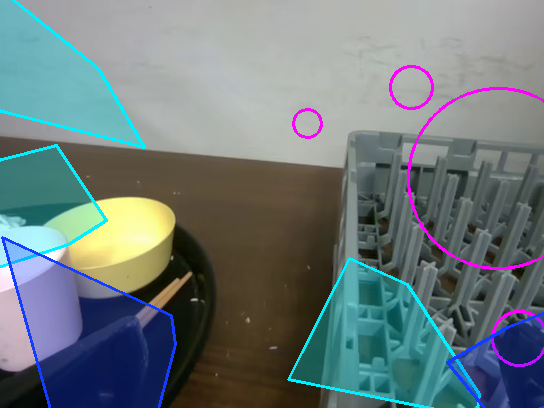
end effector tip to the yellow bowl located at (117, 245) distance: 369 mm
